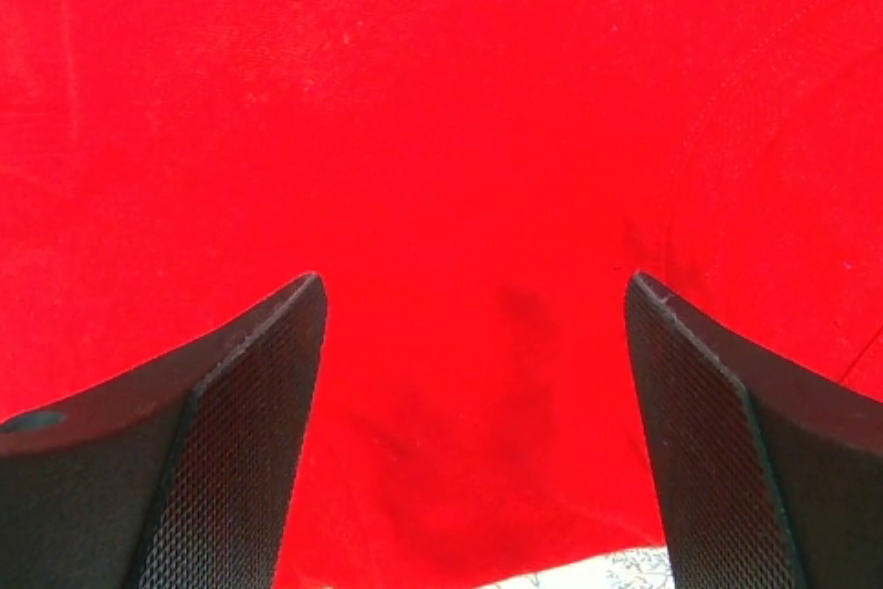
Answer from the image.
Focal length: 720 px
The red t-shirt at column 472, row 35 lies ahead of the gripper tips, along the gripper axis, by 0.10 meters.
